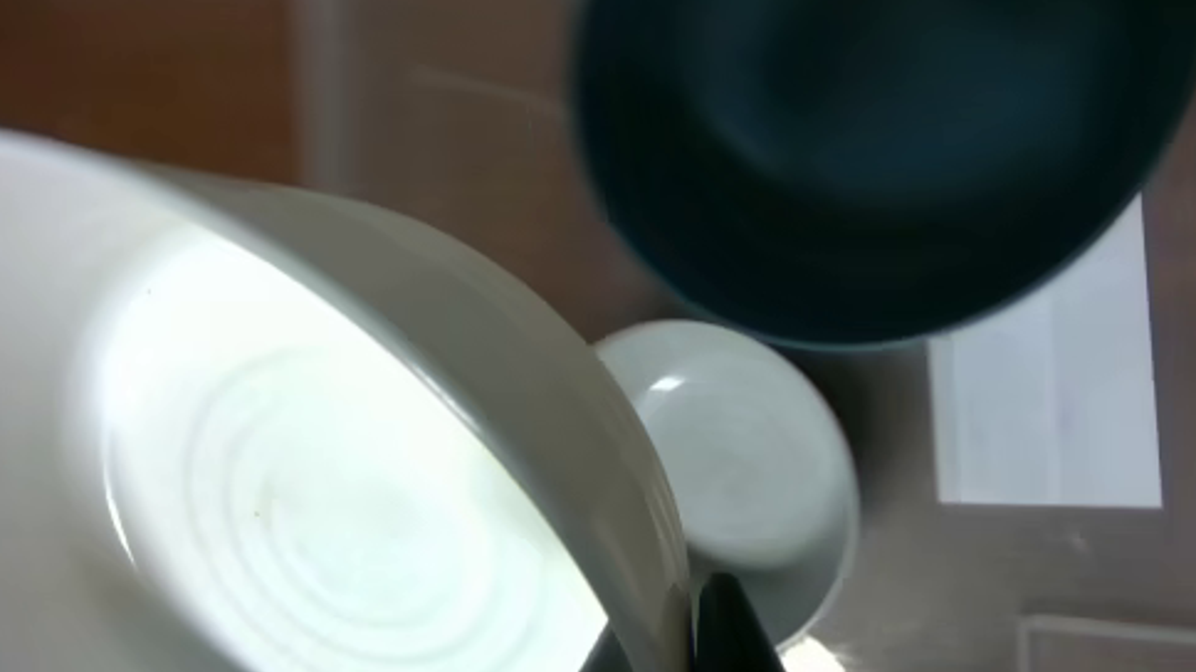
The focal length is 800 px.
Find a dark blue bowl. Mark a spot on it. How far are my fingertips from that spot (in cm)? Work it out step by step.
Where the fingertips would meet: at (675, 642), depth ≈ 9.5 cm
Dark blue bowl: at (885, 80), depth ≈ 26.9 cm
Ahead = object depth - fingertip depth = 26.9 - 9.5 = 17.4 cm
Right of the fingertips ≈ 7.0 cm
Down from the fingertips ≈ -12.5 cm
Total distance = sqrt(ahead^2 + right^2 + down^2) = sqrt(17.4^2 + 7.0^2 + (-12.5)^2) = 22.5 cm
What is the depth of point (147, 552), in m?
0.135
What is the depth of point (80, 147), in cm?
50.5
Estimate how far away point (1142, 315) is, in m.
0.260
